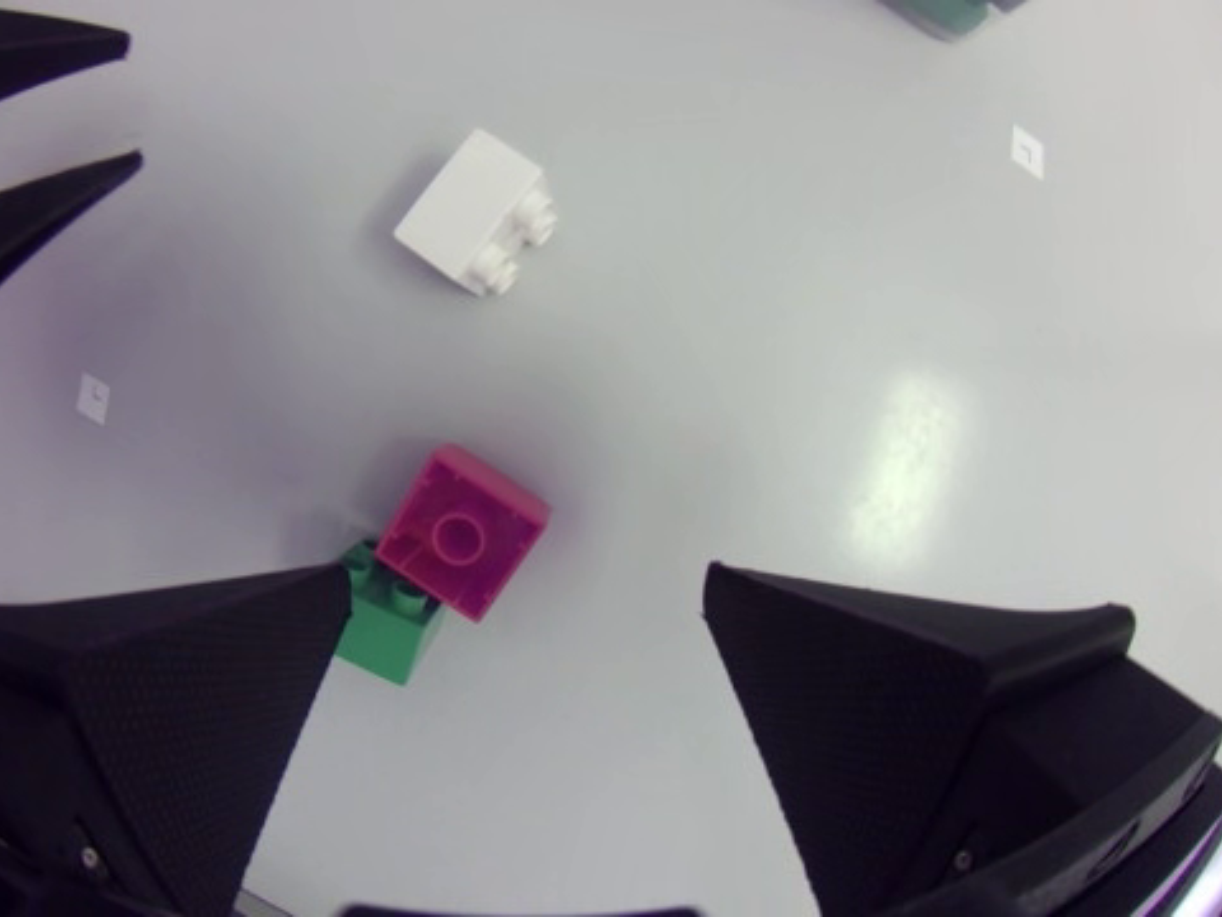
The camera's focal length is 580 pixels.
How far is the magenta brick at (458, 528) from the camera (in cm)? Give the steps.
Actual size ≈ 3.2 cm
Opposite edges: (408, 495), (516, 567)
Size in pixels = √((516 - 408)² + (567 - 495)²) = 130 px
Distance from the camera = focal length · actual size / size in pixels = 580 · 3.2 / 130 = 14.3 cm
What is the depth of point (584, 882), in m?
0.168
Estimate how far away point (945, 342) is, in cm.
13.8
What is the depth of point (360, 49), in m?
0.148
